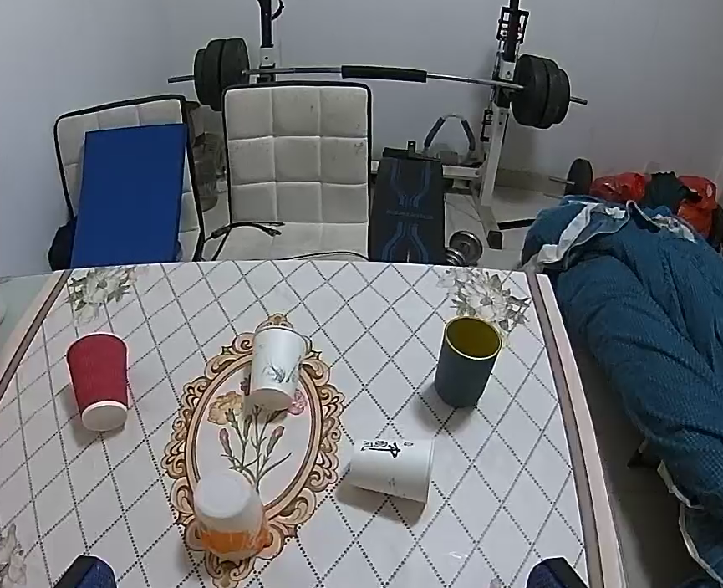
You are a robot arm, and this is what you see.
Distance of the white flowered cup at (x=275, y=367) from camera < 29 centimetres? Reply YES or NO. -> NO.
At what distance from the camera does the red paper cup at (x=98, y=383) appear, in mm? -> 569 millimetres.
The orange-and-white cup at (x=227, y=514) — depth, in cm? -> 42.8 centimetres.
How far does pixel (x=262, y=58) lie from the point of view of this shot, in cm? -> 196.9 centimetres.
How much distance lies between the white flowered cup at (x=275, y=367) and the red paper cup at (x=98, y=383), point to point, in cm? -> 22.5 centimetres.
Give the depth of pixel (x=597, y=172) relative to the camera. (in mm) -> 2589 millimetres.
